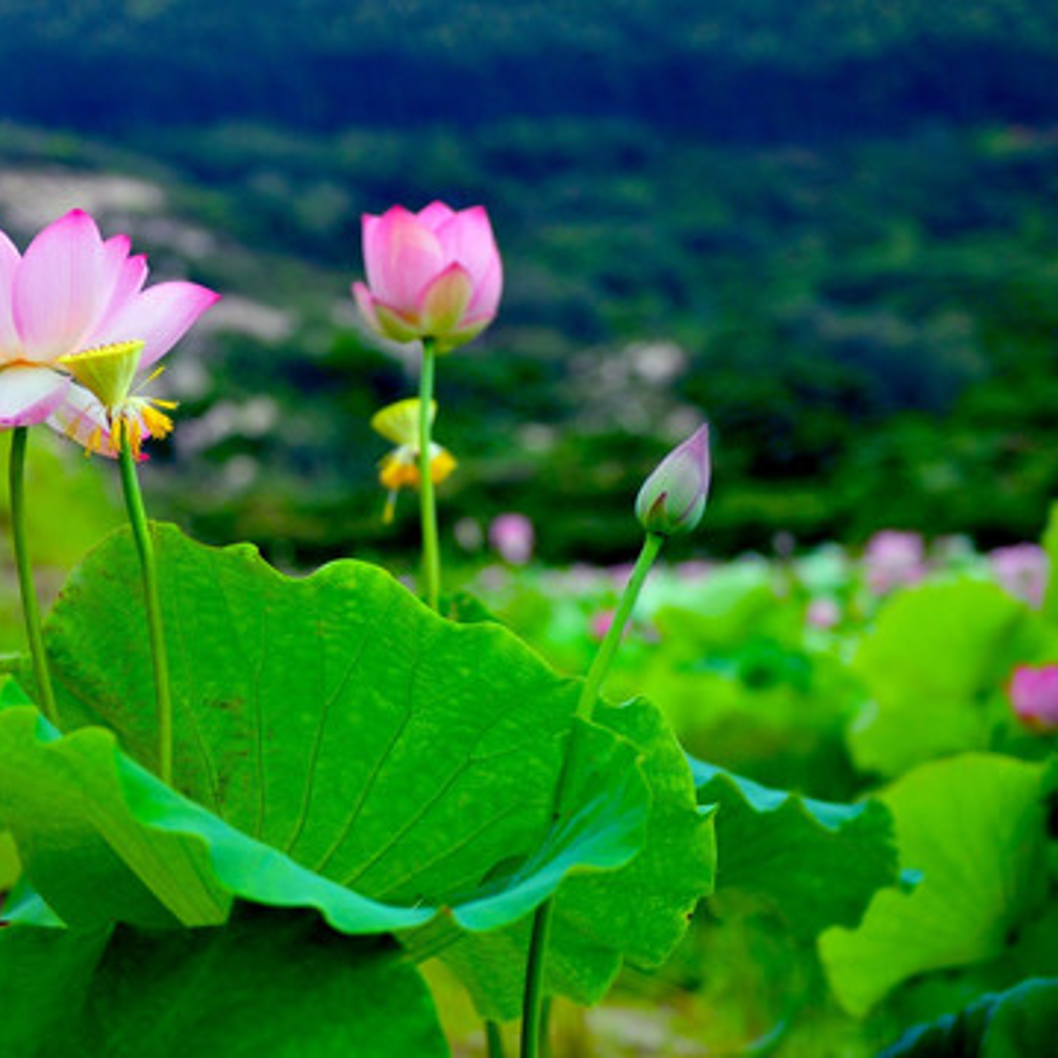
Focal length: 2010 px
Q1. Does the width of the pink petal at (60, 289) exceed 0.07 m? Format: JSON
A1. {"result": false}

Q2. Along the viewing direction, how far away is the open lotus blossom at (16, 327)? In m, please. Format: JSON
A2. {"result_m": 1.22}

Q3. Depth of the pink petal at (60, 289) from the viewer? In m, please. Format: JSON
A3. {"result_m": 1.21}

